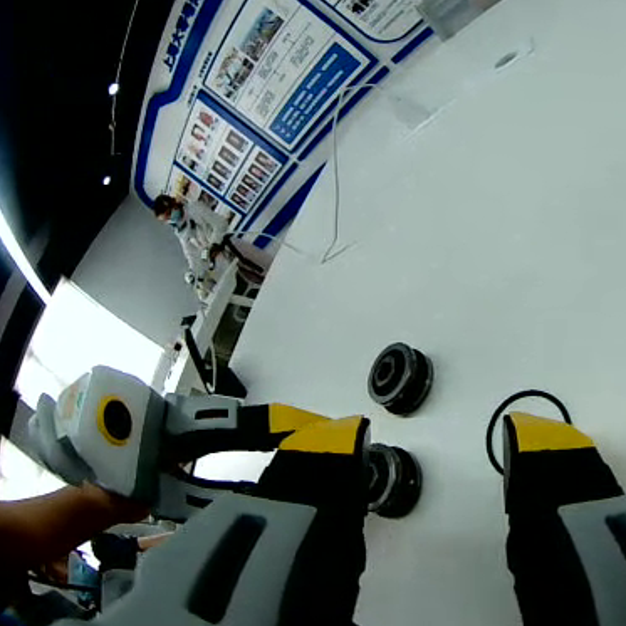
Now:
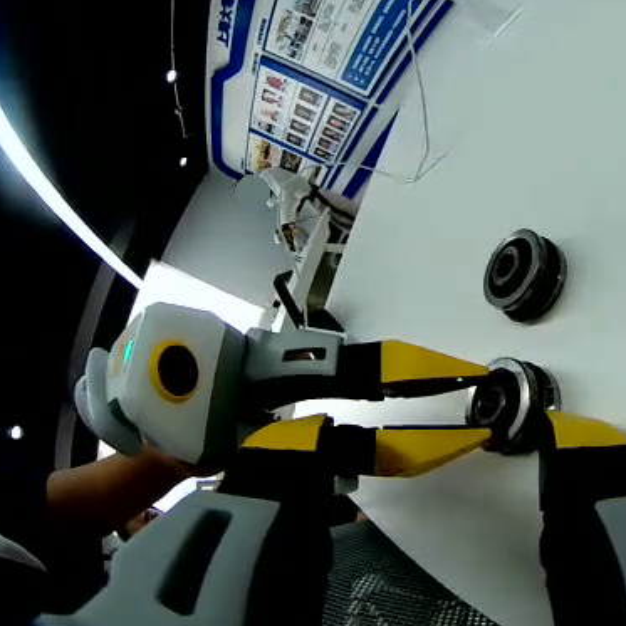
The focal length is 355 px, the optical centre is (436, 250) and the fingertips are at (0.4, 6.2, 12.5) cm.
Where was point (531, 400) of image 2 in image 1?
[396, 477]
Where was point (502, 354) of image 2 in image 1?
[377, 440]
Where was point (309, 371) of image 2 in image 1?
[216, 426]
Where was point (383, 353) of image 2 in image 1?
[271, 413]
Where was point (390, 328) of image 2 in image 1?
[286, 396]
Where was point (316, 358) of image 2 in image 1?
[221, 416]
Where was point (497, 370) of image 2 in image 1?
[373, 451]
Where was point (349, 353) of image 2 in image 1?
[248, 412]
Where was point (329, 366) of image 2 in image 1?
[232, 422]
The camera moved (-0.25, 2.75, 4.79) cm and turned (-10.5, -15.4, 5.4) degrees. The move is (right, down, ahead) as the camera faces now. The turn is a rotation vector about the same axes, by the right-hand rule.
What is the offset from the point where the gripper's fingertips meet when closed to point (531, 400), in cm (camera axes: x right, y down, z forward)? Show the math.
In image 1: (396, 477)
Lens distortion: too large to triangulate
Depth ~ 12.6 cm
Right of the camera ~ 3.7 cm
Down from the camera ~ 5.8 cm
Offset = (right, down, depth) - fingertips = (3.7, 5.8, 12.6) - (0.4, 6.2, 12.5) = (3.3, -0.4, 0.1) cm
Between the fingers? maybe
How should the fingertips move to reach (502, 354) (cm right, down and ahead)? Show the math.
In image 1: (377, 440)
Lens distortion: too large to triangulate
Depth ~ 17.9 cm
Right of the camera ~ 3.5 cm
Down from the camera ~ 5.5 cm
Offset = (right, down, depth) - fingertips = (3.5, 5.5, 17.9) - (0.4, 6.2, 12.5) = (3.1, -0.7, 5.4) cm
Between the fingers? no
